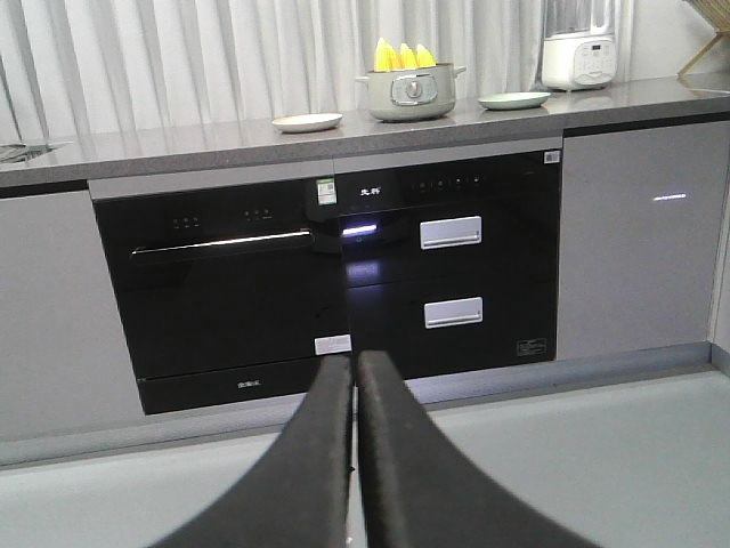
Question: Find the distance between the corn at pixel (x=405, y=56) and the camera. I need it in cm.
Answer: Depth: 162.3 centimeters.

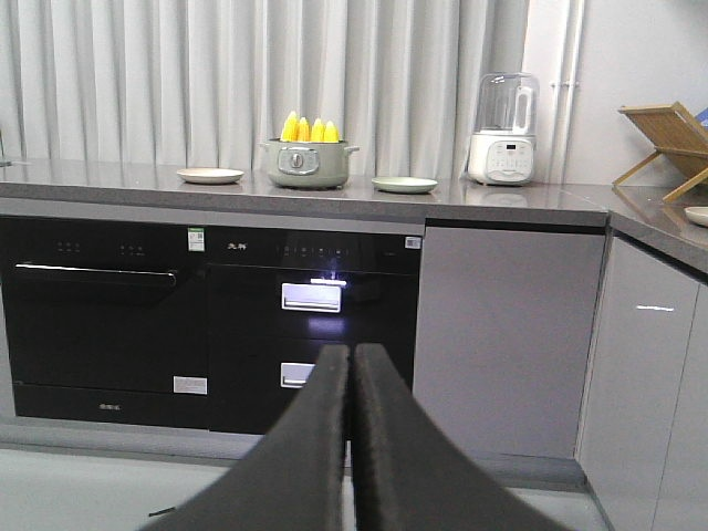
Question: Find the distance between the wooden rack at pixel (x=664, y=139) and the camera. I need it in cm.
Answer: Depth: 179.3 centimeters.

